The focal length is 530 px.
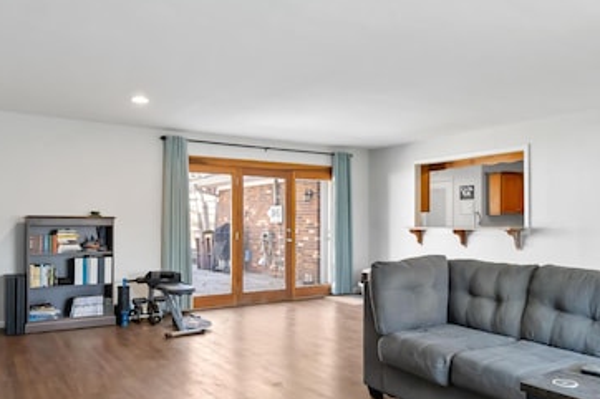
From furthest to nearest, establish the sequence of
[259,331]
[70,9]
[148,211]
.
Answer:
[148,211]
[259,331]
[70,9]

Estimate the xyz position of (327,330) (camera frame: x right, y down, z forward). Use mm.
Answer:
(303, 1427, 5585)

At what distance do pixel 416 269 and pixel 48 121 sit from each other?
187 inches

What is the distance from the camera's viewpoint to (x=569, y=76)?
176 inches

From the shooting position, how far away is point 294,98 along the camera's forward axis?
207 inches

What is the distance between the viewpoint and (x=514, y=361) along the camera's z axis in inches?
97.0

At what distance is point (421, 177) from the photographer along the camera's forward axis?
25.9 ft

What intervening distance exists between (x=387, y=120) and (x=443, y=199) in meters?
1.84

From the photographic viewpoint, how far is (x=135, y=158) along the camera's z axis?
264 inches

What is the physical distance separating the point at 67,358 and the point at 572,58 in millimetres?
4731

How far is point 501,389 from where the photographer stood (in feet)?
7.73

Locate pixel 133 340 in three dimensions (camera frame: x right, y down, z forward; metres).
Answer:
(-1.65, 1.41, 5.18)

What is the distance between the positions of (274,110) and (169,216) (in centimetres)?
206

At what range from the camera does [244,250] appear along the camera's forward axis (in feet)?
24.5

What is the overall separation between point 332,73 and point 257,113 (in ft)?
5.40

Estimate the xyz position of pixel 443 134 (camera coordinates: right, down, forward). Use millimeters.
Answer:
(1997, -876, 7331)

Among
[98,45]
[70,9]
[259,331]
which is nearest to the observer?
[70,9]

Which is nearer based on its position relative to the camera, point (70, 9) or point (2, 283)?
point (70, 9)

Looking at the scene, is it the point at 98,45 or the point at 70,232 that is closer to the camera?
the point at 98,45

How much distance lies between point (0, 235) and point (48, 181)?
78 centimetres

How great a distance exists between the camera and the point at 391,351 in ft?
9.96

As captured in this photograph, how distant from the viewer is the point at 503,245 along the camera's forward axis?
6.60 meters
